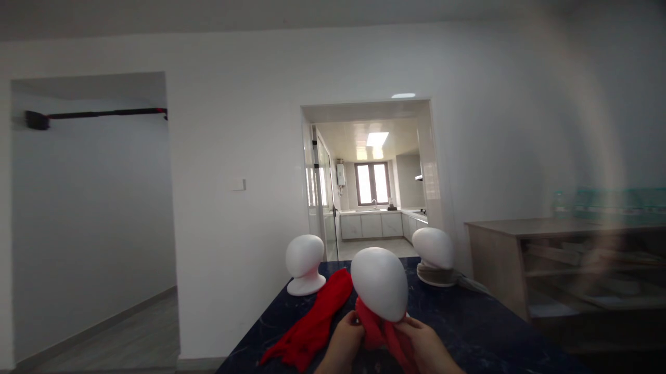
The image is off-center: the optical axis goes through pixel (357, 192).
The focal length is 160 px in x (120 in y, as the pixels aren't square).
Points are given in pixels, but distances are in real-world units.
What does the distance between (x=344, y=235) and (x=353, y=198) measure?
129.7 centimetres

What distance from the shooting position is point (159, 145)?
3.602 feet

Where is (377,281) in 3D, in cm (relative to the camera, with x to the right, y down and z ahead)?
(5.3, 32.0, 44.3)

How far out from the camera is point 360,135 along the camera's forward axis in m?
3.104

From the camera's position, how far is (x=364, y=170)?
4556 mm

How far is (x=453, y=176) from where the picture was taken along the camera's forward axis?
3.361 ft

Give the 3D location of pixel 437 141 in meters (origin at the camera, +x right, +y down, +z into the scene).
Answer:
(0.493, -0.415, 1.021)

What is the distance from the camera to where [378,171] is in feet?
14.795

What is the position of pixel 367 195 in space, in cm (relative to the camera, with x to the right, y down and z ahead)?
(27.2, 11.9, 473.9)

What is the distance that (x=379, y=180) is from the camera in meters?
4.607

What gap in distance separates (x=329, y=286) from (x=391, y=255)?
41.0cm

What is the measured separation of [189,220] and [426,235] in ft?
4.643

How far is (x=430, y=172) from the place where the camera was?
3.743ft

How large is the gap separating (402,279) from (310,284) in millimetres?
447

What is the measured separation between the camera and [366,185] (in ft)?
15.246

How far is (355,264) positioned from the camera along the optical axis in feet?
1.648
